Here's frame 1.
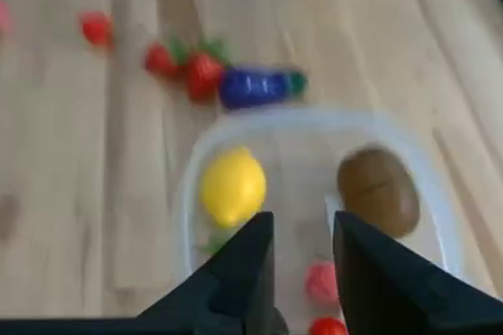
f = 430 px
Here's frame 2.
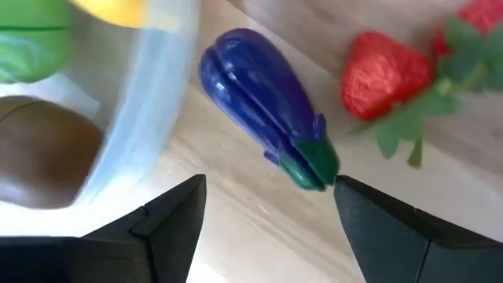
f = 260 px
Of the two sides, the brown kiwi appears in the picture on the left.
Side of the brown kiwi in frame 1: right.
